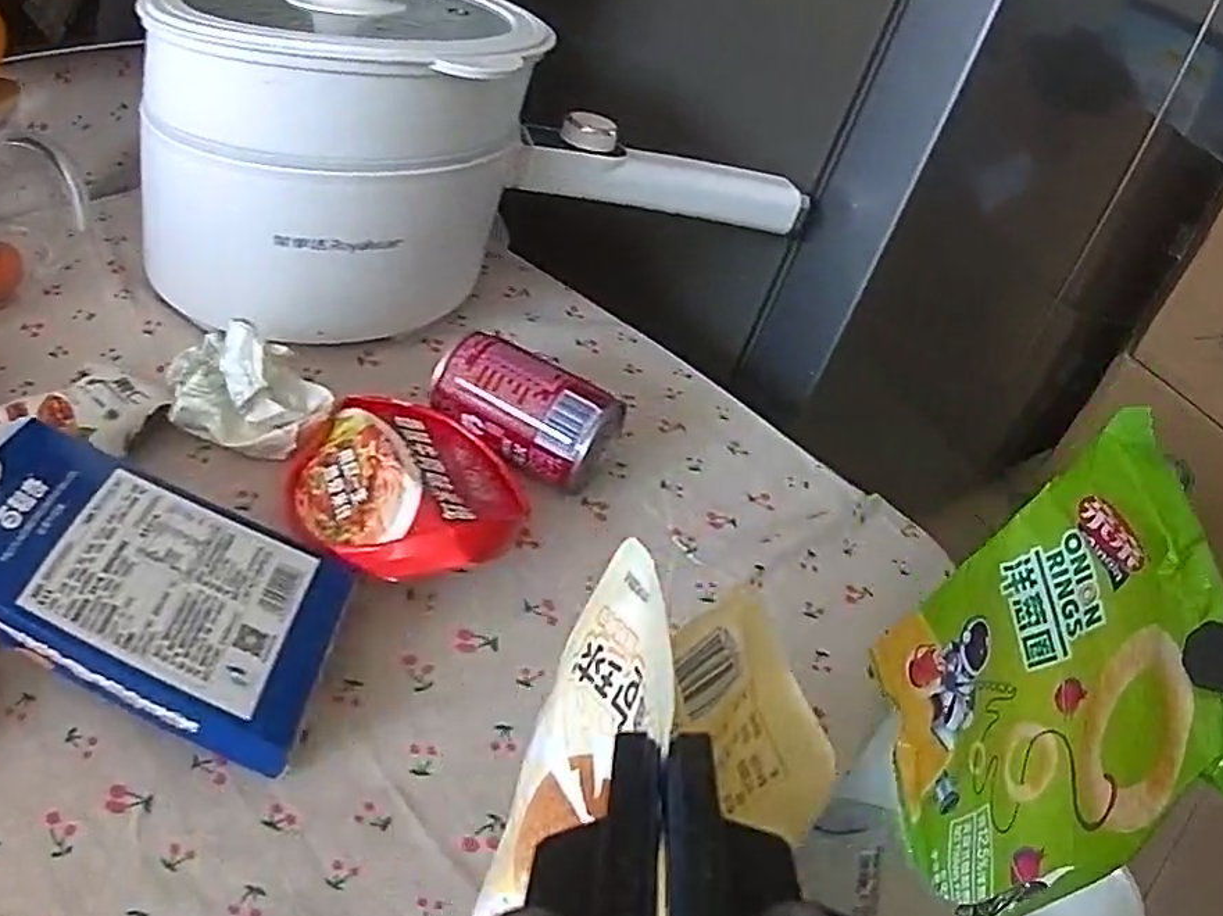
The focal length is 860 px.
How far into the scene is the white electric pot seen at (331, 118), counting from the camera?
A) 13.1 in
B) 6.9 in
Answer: A)
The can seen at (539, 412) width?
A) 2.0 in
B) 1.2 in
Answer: A)
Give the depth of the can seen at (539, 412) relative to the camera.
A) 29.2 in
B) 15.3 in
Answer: B)
